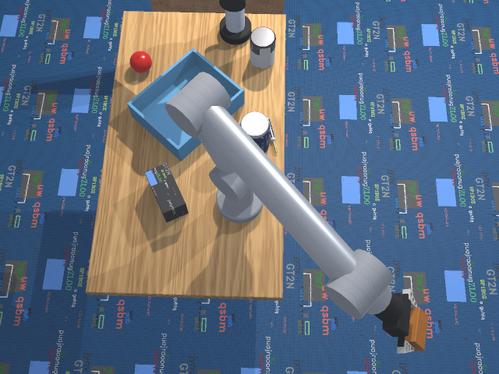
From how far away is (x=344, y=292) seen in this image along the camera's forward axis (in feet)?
3.890

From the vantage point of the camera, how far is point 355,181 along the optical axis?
8.389ft

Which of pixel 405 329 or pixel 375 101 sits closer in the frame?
pixel 405 329

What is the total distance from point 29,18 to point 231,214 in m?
1.867

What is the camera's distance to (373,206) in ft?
8.248

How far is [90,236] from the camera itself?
8.108ft

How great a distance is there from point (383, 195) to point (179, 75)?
1.145 meters

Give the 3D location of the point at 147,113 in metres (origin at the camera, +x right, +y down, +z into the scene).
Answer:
(-0.292, -0.211, 1.733)

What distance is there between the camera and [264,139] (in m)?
1.593

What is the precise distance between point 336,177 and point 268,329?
2.299 ft

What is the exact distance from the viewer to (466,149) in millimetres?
2611

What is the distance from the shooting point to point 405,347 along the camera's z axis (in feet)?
4.287

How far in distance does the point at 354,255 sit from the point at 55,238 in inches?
62.94

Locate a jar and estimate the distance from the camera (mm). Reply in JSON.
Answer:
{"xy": [257, 128], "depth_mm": 1573}

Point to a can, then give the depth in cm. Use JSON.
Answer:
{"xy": [262, 47], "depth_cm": 169.1}

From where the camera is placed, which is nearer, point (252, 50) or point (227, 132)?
point (227, 132)

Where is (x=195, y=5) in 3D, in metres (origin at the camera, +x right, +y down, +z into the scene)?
(-0.213, -0.714, 2.380)

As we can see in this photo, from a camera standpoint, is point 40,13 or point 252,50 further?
point 40,13

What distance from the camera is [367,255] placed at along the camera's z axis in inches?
47.95
